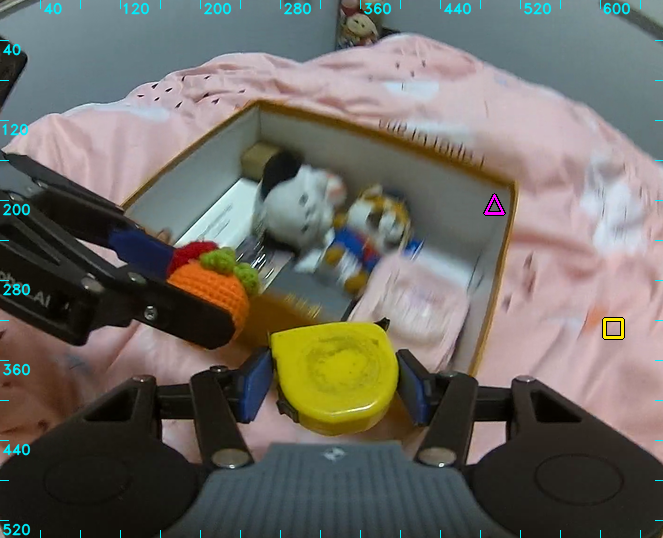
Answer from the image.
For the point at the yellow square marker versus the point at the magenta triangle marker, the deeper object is the point at the magenta triangle marker.
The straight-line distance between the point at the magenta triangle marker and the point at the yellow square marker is 17.0 centimeters.
